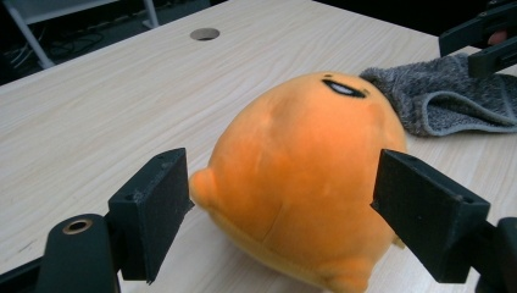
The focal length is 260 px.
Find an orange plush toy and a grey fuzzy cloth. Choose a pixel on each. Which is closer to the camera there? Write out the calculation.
Orange plush toy: pixel (282, 187), depth: about 12.8 cm
Grey fuzzy cloth: pixel (445, 103), depth: about 27.1 cm
Depths: 12.8 < 27.1
Answer: orange plush toy
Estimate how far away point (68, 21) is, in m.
1.82
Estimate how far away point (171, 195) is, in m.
0.08
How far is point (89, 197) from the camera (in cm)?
22.7
